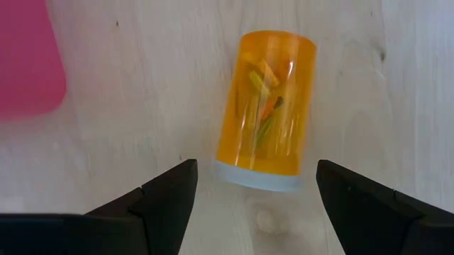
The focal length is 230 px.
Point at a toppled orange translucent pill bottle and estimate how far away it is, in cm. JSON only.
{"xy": [267, 110], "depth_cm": 10.9}
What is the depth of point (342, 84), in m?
0.137
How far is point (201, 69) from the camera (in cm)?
13.9
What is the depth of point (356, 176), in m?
0.083
